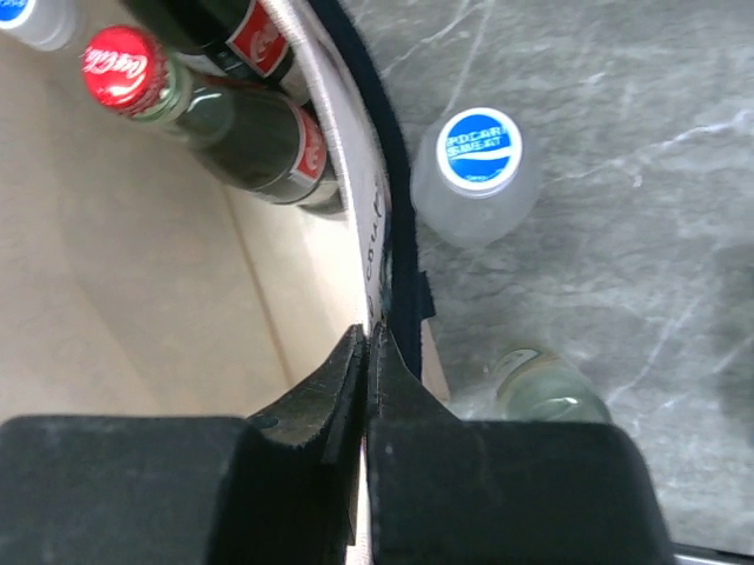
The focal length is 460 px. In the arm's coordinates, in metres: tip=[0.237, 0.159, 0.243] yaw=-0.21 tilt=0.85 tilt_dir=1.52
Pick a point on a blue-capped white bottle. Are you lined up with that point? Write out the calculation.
Blue-capped white bottle: at (475, 181)
Going straight down, the gripper lands at: (433, 290)
Offset right in the picture ≈ 0.033 m
Offset up in the picture ≈ 0.053 m
Picture right, in the arm's axes = (cos(yaw), sin(yaw)) = (cos(-0.21), sin(-0.21)) = (0.978, -0.208)
Picture up, in the arm's axes = (-sin(yaw), cos(yaw)) = (0.208, 0.978)
Move = offset right · picture right + offset up · picture up = 0.033 · (0.978, -0.208) + 0.053 · (0.208, 0.978) = (0.043, 0.045) m
Goal = tip + move = (0.237, 0.159) + (0.043, 0.045) = (0.280, 0.204) m
Length of the move = √(0.043² + 0.045²) = 0.062 m
Lined up (within 0.02 m)? 0.062 ≥ 0.02, so no
